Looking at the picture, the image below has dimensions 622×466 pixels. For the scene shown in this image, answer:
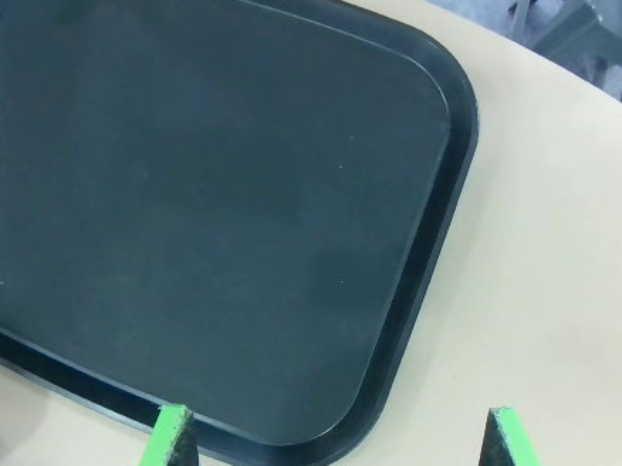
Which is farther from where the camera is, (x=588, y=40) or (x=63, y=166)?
(x=588, y=40)

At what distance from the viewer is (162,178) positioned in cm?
28.5

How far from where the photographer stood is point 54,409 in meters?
0.274

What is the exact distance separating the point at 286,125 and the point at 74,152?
12.8cm

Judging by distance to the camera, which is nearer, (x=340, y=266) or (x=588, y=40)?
(x=340, y=266)

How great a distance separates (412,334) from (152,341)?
0.148 metres

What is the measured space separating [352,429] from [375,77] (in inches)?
7.96

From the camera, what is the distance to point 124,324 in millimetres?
277

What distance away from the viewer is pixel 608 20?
2.604 ft

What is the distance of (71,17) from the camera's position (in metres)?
0.292

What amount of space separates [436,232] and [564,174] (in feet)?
0.326

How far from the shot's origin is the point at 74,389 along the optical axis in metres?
0.263

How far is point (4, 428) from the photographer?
0.891 feet

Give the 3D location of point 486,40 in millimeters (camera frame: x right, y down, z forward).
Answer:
(109, -126, 301)

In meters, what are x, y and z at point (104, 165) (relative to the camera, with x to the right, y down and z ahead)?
(-0.121, -0.041, 0.285)

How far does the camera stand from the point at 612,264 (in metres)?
0.292

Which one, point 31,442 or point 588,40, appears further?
point 588,40

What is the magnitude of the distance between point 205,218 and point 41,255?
0.104m

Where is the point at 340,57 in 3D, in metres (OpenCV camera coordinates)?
(0.016, -0.105, 0.293)

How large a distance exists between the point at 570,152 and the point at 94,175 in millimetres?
292

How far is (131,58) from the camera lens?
291 mm
